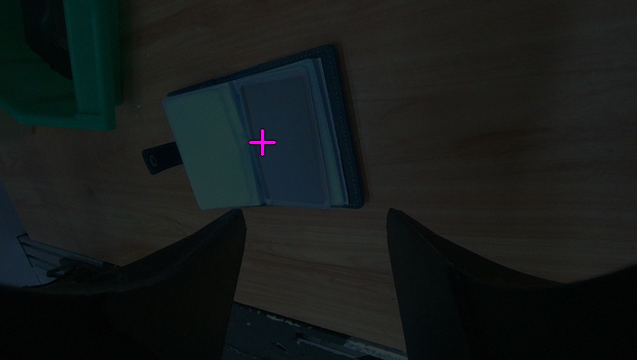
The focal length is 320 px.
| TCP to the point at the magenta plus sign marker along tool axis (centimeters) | 8.3 |
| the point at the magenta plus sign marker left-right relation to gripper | left |
